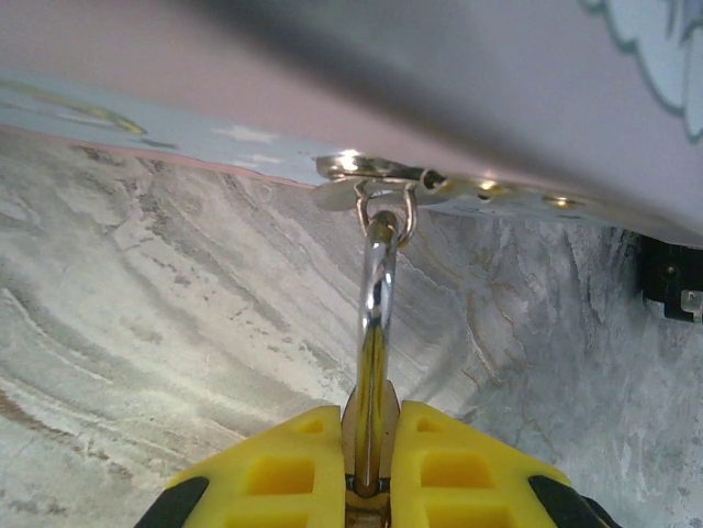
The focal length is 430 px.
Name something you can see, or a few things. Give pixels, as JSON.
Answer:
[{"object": "small metal ring", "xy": [385, 204]}]

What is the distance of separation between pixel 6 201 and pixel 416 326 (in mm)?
106

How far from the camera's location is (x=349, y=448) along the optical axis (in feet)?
0.232

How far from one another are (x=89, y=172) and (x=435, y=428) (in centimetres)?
7.5

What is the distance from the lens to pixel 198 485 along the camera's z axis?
0.060 meters

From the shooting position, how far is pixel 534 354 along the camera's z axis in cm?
19.3

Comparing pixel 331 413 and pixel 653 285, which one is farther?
pixel 653 285

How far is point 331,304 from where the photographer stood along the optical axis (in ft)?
0.370

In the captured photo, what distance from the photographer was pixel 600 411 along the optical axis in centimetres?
26.2

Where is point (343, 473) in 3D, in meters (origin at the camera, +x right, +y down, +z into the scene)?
(-0.002, 0.030, 0.063)

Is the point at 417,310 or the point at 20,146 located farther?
the point at 417,310

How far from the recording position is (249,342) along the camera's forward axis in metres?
0.099

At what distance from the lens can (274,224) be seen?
0.098m

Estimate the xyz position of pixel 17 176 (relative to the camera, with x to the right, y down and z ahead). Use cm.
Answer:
(-5.4, -1.4, 6.7)

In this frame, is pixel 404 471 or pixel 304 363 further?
pixel 304 363

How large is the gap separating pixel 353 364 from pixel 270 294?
0.035 metres

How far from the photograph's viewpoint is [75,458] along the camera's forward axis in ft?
0.258

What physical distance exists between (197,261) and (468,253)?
0.307 feet
